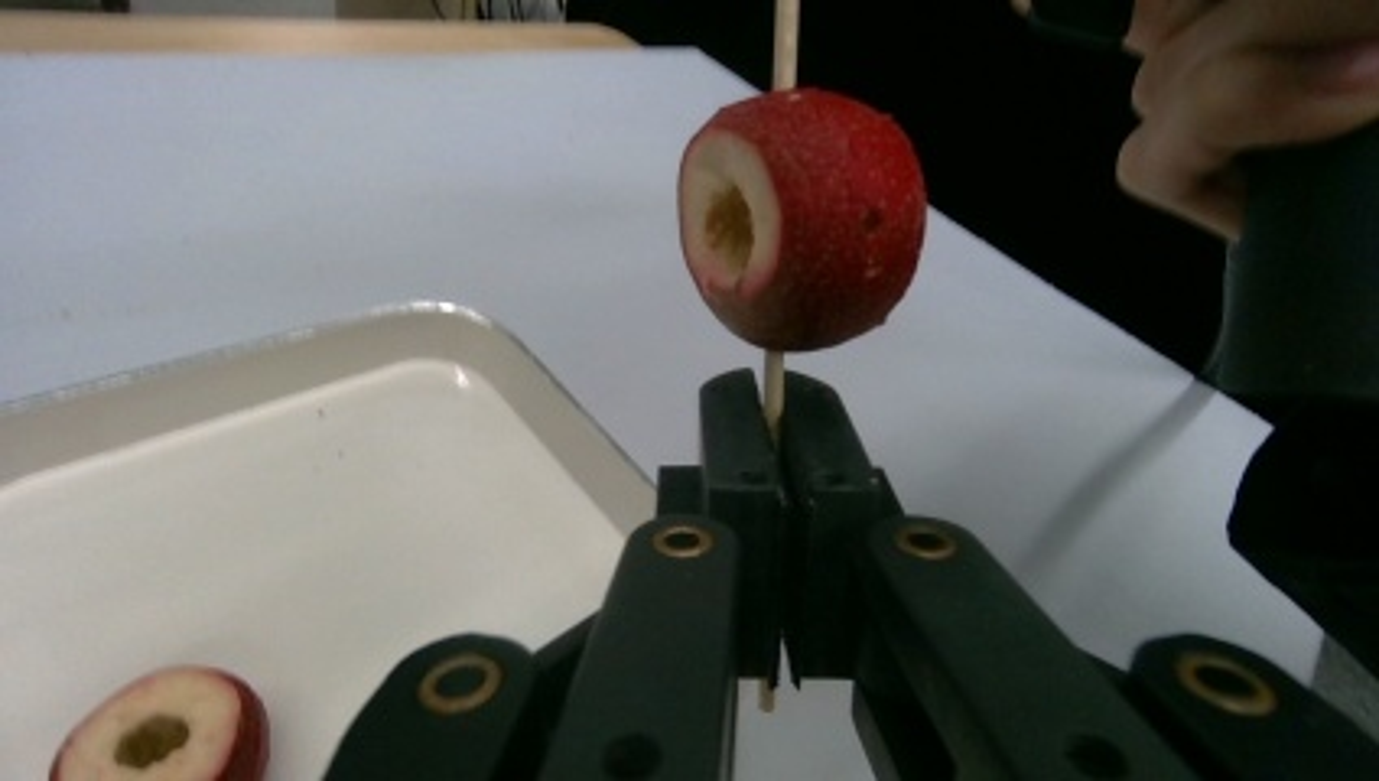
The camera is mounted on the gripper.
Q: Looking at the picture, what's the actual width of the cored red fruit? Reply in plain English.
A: The width across the cored red fruit works out to 1.2 inches.
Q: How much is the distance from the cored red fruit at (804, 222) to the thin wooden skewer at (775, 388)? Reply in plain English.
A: Going straight from the cored red fruit to the thin wooden skewer covers 0.9 inches.
